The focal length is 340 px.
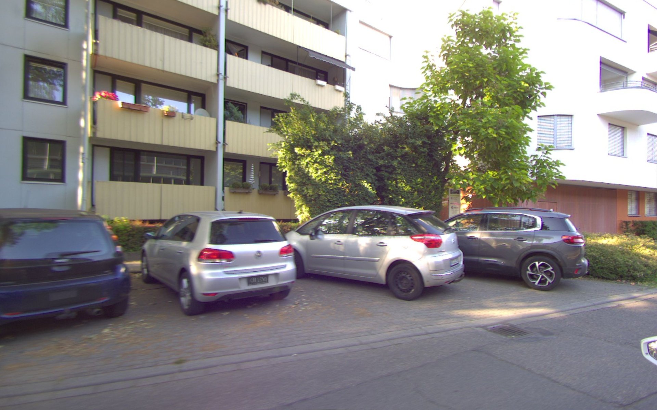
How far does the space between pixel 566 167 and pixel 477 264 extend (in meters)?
11.5

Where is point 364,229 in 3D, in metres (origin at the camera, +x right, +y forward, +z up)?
(0.66, 6.60, -0.41)

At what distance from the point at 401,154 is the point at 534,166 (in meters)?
5.37

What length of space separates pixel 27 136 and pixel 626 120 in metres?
28.3

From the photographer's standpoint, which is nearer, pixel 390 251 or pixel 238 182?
pixel 390 251

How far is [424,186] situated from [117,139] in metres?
12.3

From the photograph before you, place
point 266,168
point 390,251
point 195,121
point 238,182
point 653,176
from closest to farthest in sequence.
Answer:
point 390,251 < point 195,121 < point 238,182 < point 266,168 < point 653,176

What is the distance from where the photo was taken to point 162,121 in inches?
504

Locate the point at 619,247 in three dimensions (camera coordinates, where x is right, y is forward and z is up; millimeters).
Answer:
(7654, 8942, -1031)

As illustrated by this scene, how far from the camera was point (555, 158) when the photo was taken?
12.8 meters

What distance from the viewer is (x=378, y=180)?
12820 mm

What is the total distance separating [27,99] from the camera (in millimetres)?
11775

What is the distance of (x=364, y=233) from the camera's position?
6589 millimetres

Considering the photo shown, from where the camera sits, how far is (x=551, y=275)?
707 cm

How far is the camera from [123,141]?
535 inches

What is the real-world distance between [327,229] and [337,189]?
180 inches

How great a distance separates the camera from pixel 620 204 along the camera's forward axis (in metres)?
21.0

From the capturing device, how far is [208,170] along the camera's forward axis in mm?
14841

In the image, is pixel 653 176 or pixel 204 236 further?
pixel 653 176

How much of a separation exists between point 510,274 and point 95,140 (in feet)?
49.0

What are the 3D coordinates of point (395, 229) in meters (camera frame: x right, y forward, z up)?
(1.21, 6.33, -0.40)

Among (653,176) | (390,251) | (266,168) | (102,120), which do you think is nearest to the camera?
(390,251)
